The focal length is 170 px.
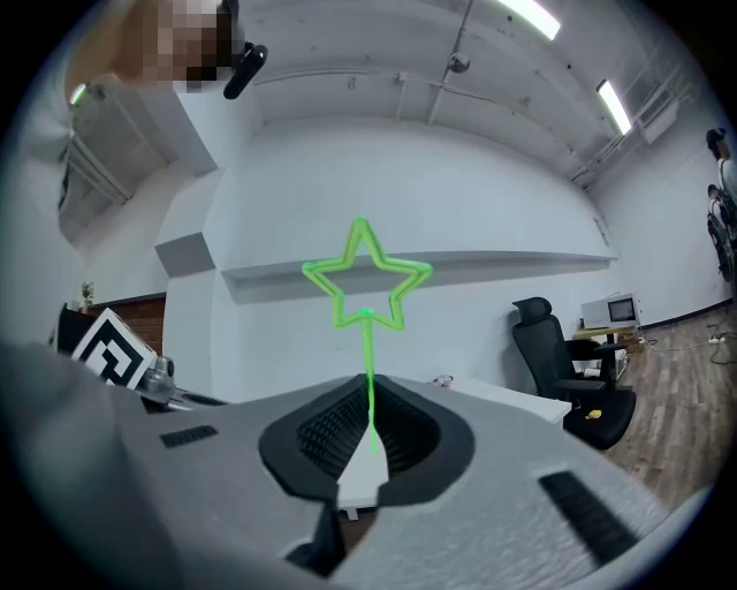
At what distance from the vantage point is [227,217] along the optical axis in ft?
2.767

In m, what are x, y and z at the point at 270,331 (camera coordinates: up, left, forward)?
(-0.224, 0.560, 0.886)

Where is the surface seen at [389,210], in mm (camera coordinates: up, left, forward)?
(490, -121, 989)

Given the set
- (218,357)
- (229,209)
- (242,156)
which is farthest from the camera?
(242,156)

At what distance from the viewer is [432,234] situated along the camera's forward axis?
967 mm

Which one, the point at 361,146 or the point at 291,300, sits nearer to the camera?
the point at 291,300

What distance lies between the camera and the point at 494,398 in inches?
21.37

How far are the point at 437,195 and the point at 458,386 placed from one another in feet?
3.946

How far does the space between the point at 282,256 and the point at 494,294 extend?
1375mm

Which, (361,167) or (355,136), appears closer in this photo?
(361,167)

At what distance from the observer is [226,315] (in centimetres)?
80.2

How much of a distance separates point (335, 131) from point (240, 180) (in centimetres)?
93.3

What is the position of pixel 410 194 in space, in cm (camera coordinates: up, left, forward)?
(64.7, -27.1, 105.1)

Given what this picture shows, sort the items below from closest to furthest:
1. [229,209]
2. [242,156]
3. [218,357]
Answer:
[218,357], [229,209], [242,156]

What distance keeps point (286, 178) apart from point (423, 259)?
107.3cm

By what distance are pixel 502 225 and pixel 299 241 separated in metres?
1.406

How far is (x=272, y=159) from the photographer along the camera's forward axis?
1.055m

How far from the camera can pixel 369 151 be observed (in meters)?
1.160

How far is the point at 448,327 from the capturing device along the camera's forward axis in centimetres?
97.9

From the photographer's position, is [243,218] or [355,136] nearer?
[243,218]

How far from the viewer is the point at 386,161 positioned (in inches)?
44.77

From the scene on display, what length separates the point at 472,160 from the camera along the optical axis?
4.291ft

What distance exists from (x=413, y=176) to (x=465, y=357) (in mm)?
1275
